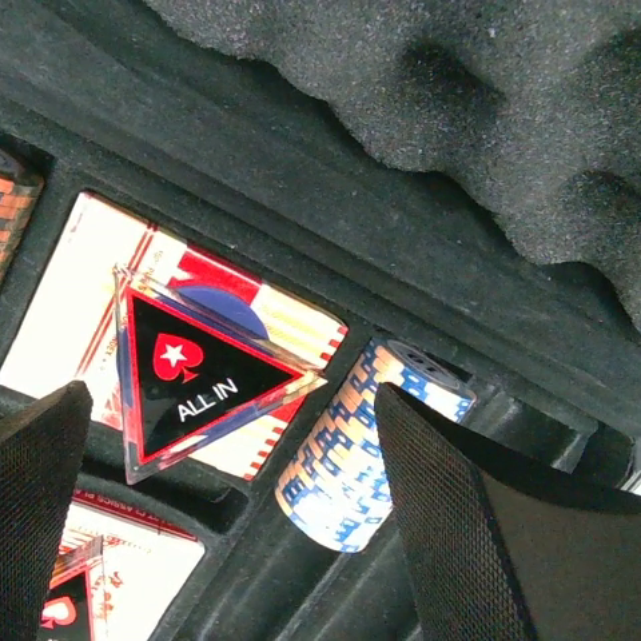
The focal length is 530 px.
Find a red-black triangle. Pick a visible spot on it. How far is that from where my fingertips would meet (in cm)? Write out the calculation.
Where the fingertips would meet: at (231, 393), depth ~ 14.9 cm
Red-black triangle: at (178, 407), depth ~ 15.8 cm
Ahead = object depth - fingertip depth = 15.8 - 14.9 = 0.9 cm
Right of the fingertips ~ -1.7 cm
Down from the fingertips ~ 0.6 cm
Total distance = sqrt(ahead**2 + right**2 + down**2) = sqrt(0.9**2 + (-1.7)**2 + 0.6**2) = 2.0 cm
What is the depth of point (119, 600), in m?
0.200
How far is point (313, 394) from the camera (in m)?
0.179
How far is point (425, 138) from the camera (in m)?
0.117
